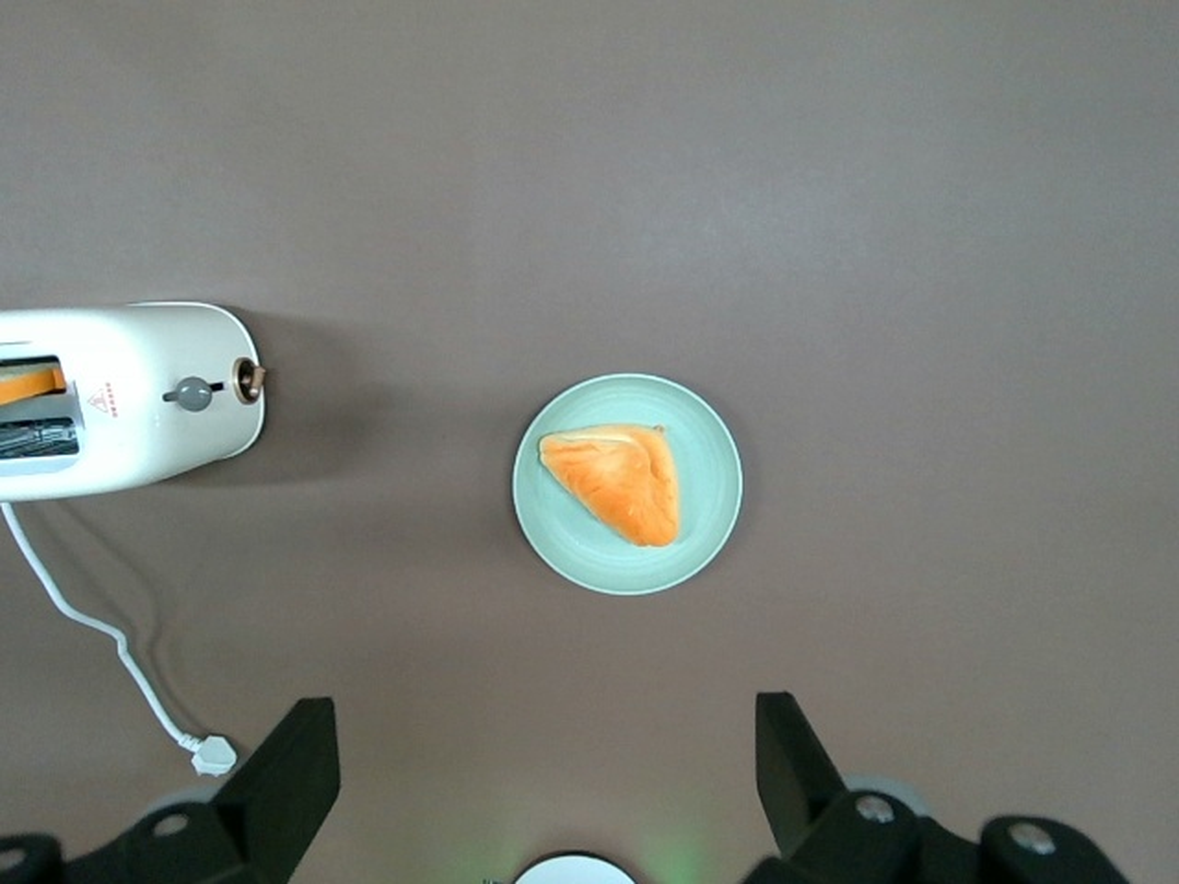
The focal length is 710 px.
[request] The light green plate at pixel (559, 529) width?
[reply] 19.8 cm
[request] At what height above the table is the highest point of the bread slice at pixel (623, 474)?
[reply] 4.0 cm
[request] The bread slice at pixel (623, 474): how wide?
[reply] 9.8 cm
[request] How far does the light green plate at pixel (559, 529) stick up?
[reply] 1.6 cm
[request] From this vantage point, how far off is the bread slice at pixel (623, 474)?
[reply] 59.1 cm
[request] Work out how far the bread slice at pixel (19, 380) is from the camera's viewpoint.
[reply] 45.7 cm
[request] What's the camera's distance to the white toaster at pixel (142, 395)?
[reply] 47.0 cm
